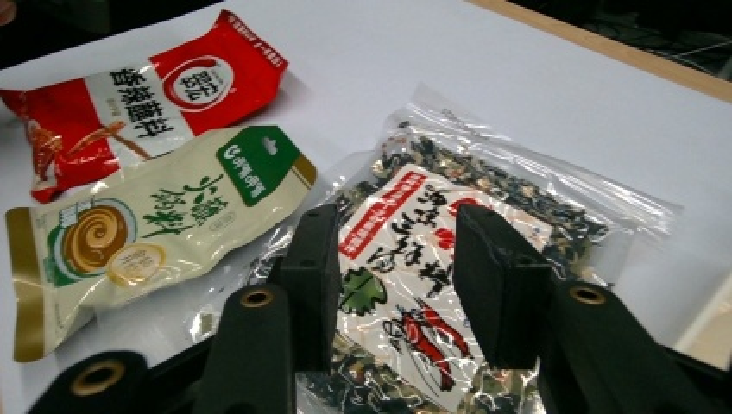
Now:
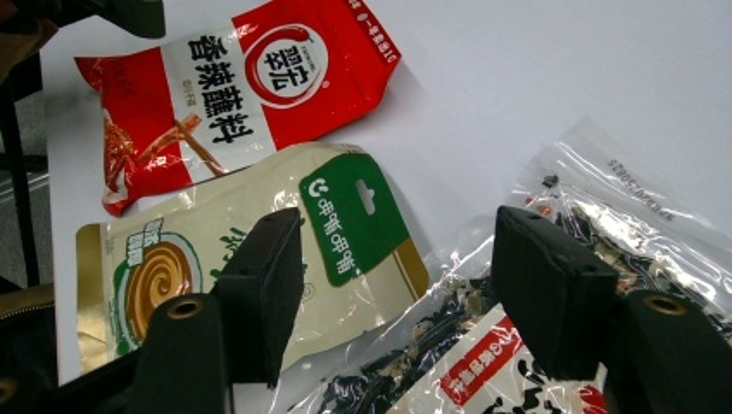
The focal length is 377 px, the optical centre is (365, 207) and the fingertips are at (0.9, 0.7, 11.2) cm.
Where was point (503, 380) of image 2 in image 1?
[382, 237]
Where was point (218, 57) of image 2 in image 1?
[138, 83]
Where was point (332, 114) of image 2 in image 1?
[239, 108]
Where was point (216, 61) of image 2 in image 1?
[136, 85]
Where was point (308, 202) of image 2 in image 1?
[224, 163]
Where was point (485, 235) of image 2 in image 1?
[362, 163]
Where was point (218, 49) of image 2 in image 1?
[137, 77]
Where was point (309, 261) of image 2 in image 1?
[228, 198]
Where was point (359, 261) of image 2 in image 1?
[268, 185]
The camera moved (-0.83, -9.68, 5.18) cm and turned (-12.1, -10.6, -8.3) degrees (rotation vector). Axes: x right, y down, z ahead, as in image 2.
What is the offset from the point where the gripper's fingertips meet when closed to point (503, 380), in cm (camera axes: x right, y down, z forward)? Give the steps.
Match in image 1: (382, 237)
Lens distortion: small
With the camera's turn undone = (382, 237) rotated by (12.1, 10.6, 8.3) degrees = (455, 164)
Disparity in y = 164 − 380 = -216 px
Pixels from centre = 164 − 207 = -43 px
Depth = (focal length × move down − pixels from centre × move ahead) ÷ disparity = (377 × (-9.68) − (-43) × 5.18) ÷ (-216) = (-3649.36 − (-222.74)) ÷ (-216) = -3426.62 ÷ (-216) = 15.9 cm
Right of the camera = (x − centre x) × depth ÷ focal length = (503 − 365) × 15.9 ÷ 377 = 5.8 cm
Down from the camera = (y − centre y) × depth ÷ focal length = (380 − 207) × 15.9 ÷ 377 = 7.3 cm
Offset = (right, down, depth) − fingertips = (5.8, 7.3, 15.9) − (0.9, 0.7, 11.2) = (4.9, 6.6, 4.7) cm
Between the fingers? no
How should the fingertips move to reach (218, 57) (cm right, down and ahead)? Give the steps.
Match in image 1: (138, 83)
Lens distortion: small
With the camera's turn undone = (138, 83) rotated by (12.1, 10.6, 8.3) degrees = (232, -26)
Disparity in y = -26 − 57 = -83 px
Pixels from centre = -26 − 207 = -233 px
Depth = (focal length × move down − pixels from centre × move ahead) ÷ disparity = (377 × (-9.68) − (-233) × 5.18) ÷ (-83) = (-3649.36 − (-1206.94)) ÷ (-83) = -2442.42 ÷ (-83) = 29.4 cm
Right of the camera ≈ -11.6 cm
Down from the camera ≈ -11.8 cm
Offset = (right, down, depth) − fingertips = (-11.6, -11.8, 29.4) − (0.9, 0.7, 11.2) = (-12.5, -12.5, 18.2) cm
Between the fingers? no
